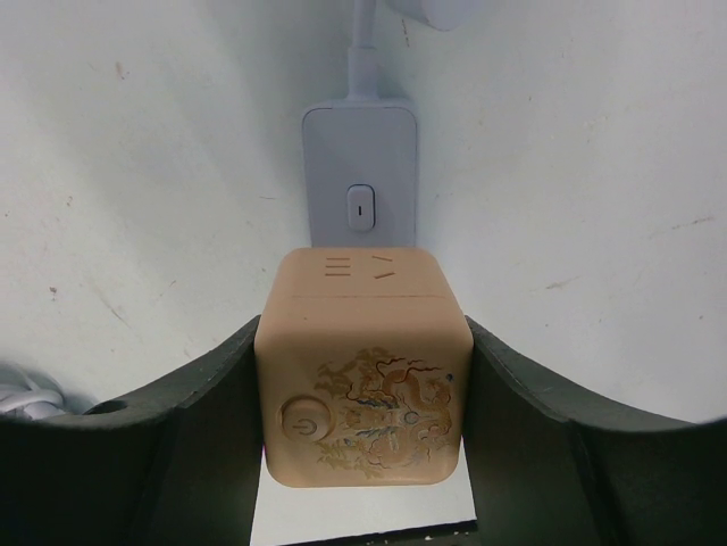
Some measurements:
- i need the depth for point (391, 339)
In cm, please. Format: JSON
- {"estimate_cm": 11.1}
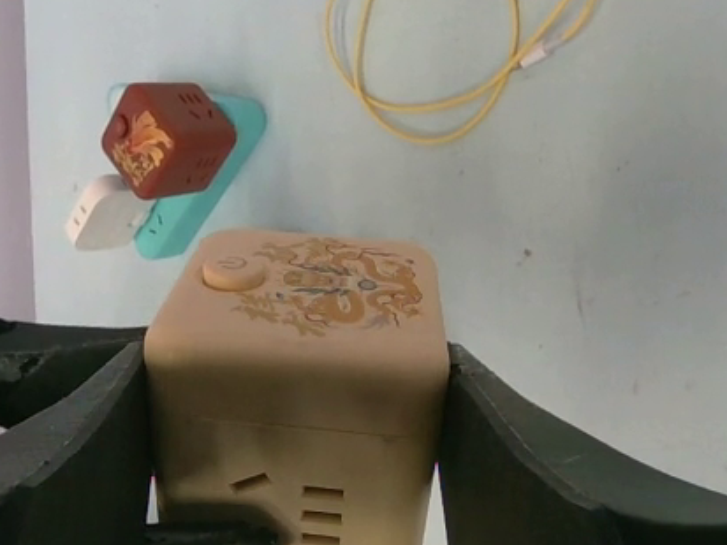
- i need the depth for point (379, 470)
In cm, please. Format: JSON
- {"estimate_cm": 12.7}
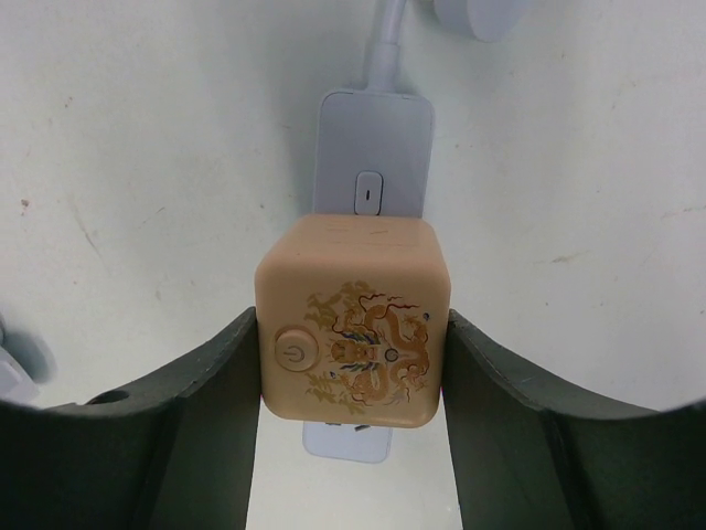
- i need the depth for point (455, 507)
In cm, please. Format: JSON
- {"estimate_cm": 25.8}
